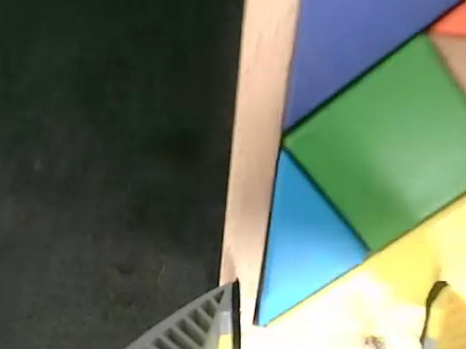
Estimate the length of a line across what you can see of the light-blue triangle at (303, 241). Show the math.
True size ≈ 2.4 cm
Opposite edges: (267, 236), (368, 251)
Apparent size = sqrt((368 - 267)^2 + (251 - 236)^2) = 102 px
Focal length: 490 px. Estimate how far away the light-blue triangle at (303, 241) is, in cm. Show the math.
Depth = focal length * true size / apparent size = 490 * 2.4 / 102 = 11.5 cm
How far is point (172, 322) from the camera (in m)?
0.105
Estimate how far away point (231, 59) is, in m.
0.103
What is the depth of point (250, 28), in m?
0.099
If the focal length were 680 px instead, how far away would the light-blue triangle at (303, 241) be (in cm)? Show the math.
Depth = focal length * true size / apparent size = 680 * 2.4 / 102 = 16.0 cm
